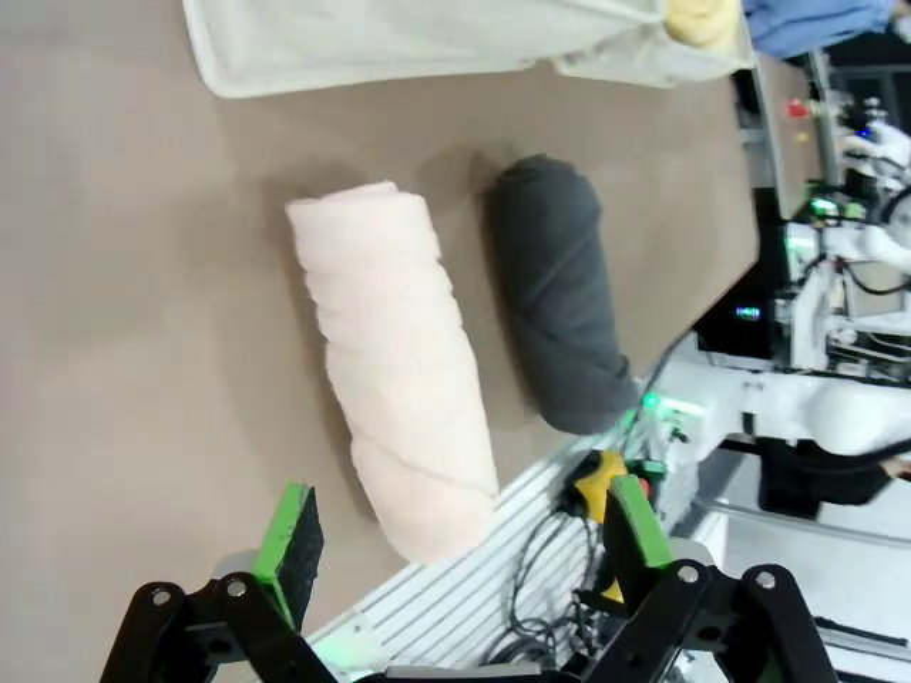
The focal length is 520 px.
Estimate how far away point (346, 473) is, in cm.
31.1
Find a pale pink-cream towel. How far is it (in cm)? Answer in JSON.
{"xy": [392, 363], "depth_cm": 25.1}
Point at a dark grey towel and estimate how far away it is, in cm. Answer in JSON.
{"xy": [558, 292], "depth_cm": 34.5}
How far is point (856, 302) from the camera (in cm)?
223.8
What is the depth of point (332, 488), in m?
0.304
